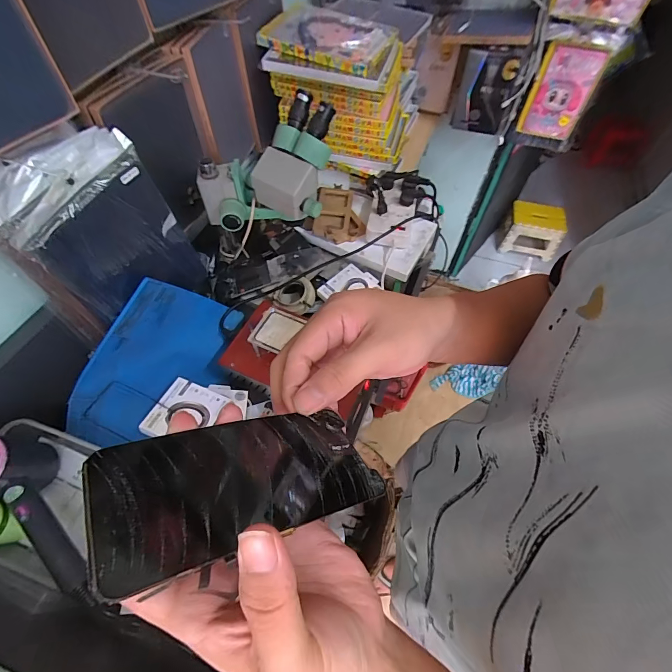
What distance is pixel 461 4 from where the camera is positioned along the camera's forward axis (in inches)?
37.05

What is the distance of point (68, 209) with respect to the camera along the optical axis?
466mm

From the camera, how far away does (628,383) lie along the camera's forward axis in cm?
19.2

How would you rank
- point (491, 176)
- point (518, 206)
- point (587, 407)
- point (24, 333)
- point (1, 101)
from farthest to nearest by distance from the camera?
1. point (518, 206)
2. point (491, 176)
3. point (24, 333)
4. point (1, 101)
5. point (587, 407)

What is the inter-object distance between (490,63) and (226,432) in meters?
1.23

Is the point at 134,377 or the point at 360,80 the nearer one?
the point at 134,377

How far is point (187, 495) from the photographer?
0.16 meters

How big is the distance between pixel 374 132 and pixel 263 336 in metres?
0.60

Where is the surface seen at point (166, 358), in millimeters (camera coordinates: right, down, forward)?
(-316, 42, 673)

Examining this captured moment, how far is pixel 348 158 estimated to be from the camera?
94.5 cm

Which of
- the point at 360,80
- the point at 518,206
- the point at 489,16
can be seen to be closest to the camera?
the point at 360,80

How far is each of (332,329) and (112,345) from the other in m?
0.51

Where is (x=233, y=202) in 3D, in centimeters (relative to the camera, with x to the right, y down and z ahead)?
(-20.8, -27.1, 72.9)

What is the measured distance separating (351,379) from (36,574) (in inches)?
21.25

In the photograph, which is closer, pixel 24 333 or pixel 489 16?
pixel 24 333

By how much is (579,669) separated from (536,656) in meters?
0.04

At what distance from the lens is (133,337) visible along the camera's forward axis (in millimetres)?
623

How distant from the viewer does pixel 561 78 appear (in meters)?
0.98

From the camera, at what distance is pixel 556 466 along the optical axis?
233 millimetres

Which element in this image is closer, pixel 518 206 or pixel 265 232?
pixel 265 232

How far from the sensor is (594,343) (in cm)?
22.1

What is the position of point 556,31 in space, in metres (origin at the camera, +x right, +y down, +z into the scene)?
(0.583, -0.804, 0.952)

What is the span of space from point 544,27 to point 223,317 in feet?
3.51
